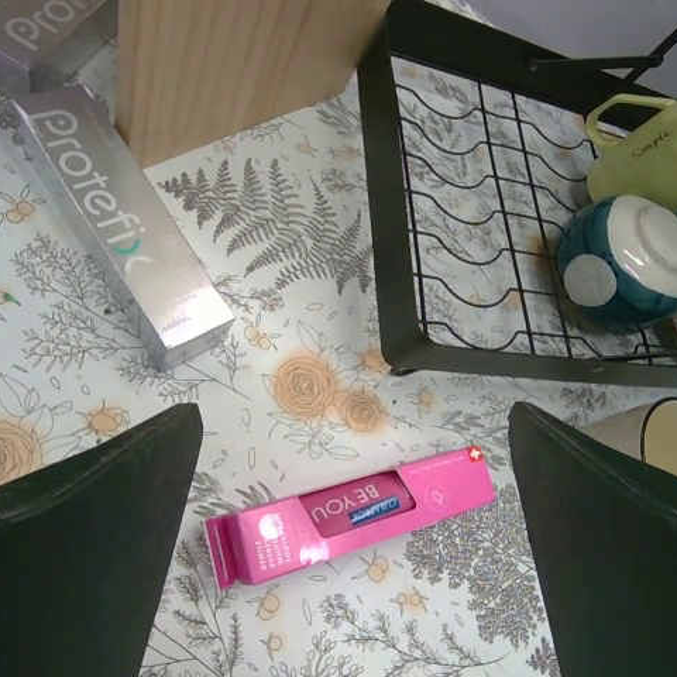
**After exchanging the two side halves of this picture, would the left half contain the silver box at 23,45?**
no

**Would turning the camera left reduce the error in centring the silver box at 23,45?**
yes

